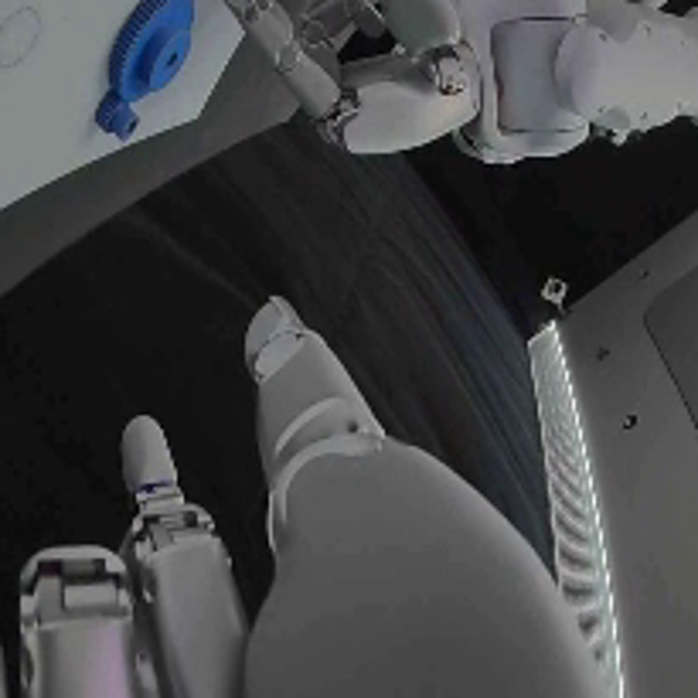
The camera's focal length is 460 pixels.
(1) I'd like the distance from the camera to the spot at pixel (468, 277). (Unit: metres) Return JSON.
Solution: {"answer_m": 2.382}
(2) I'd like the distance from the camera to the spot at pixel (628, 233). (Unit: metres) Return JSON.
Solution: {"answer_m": 2.678}
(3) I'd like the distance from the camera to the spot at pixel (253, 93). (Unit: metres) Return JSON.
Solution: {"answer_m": 0.542}
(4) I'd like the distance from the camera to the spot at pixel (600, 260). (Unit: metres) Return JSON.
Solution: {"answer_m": 2.772}
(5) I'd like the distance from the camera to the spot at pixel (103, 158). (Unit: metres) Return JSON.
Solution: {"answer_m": 0.311}
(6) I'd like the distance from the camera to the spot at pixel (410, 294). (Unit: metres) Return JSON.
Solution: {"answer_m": 1.600}
